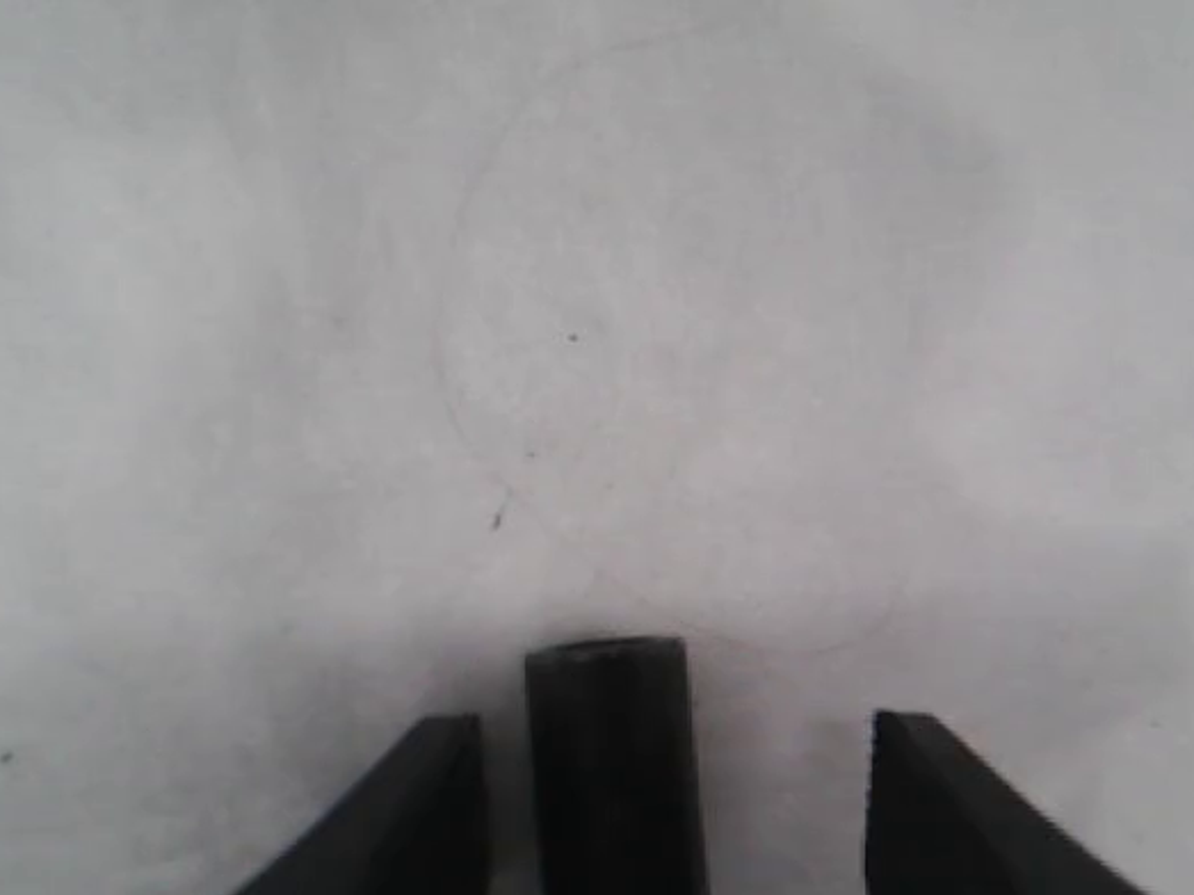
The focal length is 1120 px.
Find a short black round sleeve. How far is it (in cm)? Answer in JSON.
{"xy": [615, 813], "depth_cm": 11.3}
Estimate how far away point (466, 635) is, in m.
0.13
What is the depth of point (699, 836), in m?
0.12
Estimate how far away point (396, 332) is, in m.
0.13
